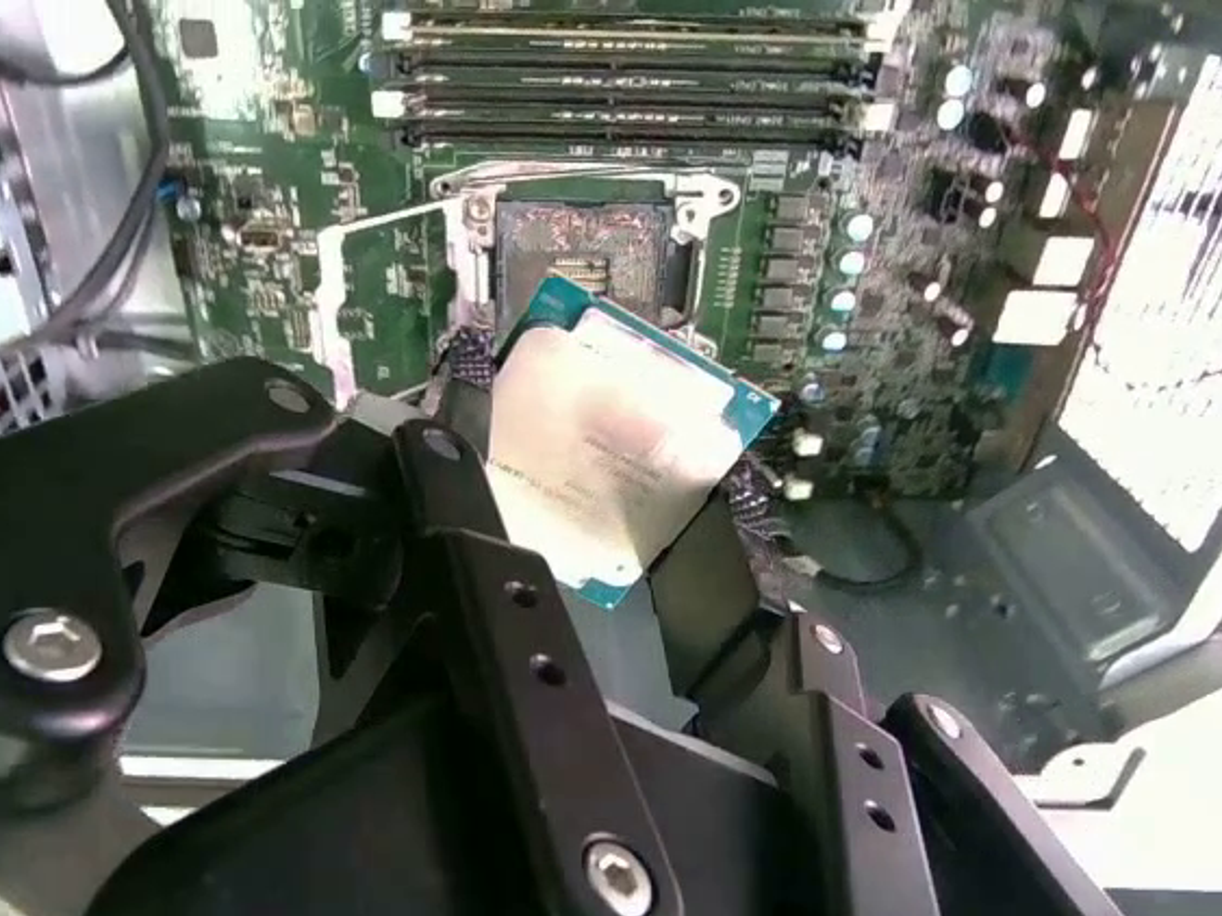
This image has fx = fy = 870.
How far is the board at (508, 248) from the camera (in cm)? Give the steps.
Real size ≈ 28.2 cm
Opposite edges: (174, 248), (993, 248)
Size in pixels = 993 - 174 = 819 px
Distance from the camera = focal length · real size / size in pixels = 870 · 28.2 / 819 = 30.0 cm
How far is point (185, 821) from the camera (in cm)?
6.0
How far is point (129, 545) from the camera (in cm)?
7.9
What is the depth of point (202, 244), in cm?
29.9
